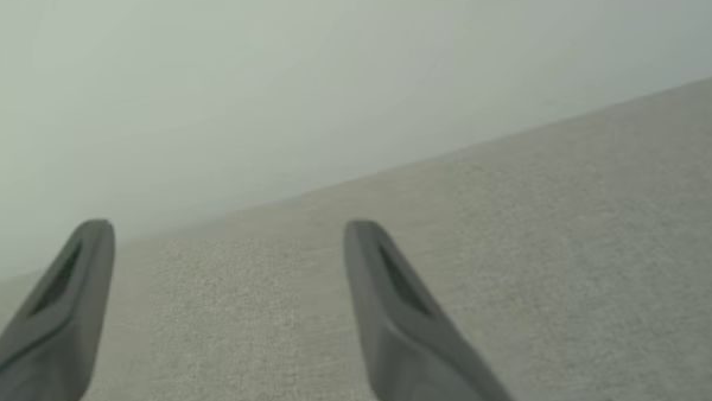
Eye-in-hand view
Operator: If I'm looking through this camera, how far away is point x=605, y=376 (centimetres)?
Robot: Approximately 27.0 cm.
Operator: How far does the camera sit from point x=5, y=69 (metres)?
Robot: About 0.584 m.
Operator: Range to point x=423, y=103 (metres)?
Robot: 0.634 m.
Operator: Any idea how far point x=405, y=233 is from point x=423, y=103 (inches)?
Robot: Estimated: 10.6 in.
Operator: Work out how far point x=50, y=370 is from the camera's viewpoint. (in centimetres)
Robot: The depth is 7.3 cm.
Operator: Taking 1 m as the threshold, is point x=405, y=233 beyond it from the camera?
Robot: No
